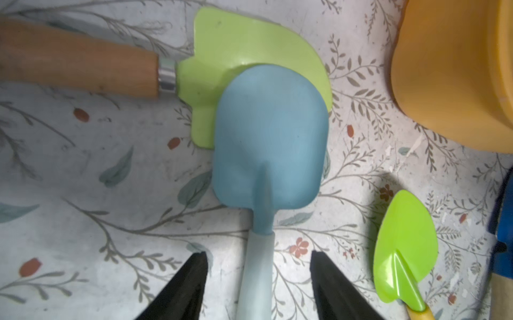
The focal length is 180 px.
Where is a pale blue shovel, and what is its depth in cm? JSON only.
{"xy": [269, 139], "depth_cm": 11.3}
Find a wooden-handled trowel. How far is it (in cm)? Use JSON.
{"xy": [250, 42], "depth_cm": 10.7}
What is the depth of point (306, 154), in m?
0.12
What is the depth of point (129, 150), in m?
0.11
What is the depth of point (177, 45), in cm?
10.8
